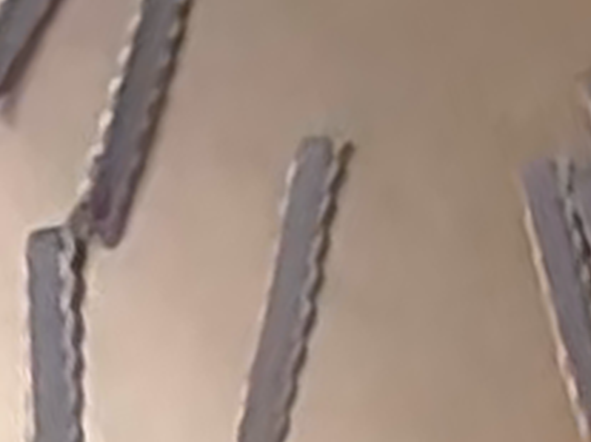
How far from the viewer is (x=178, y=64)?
19.42 inches

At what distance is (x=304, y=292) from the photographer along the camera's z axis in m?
0.472

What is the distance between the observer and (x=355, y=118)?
484 mm

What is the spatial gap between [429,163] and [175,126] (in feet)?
0.218

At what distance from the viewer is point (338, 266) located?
474mm

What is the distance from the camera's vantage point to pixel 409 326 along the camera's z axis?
0.467 m

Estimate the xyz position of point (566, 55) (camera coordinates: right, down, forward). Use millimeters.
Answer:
(70, -43, 479)

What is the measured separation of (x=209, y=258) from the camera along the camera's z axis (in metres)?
0.477

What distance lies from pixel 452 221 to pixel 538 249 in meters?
0.023

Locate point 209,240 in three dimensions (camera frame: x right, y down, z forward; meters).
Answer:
(-0.022, 0.005, 0.478)

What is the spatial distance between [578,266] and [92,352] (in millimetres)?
124

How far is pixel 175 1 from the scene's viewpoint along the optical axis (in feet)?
1.643

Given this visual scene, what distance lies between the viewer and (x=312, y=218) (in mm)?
476

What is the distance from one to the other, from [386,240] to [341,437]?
0.053 metres

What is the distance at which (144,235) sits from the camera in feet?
1.573

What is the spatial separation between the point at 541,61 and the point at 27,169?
13.6 cm

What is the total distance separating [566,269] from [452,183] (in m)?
0.038

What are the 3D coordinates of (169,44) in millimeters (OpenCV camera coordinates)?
(-33, -46, 496)
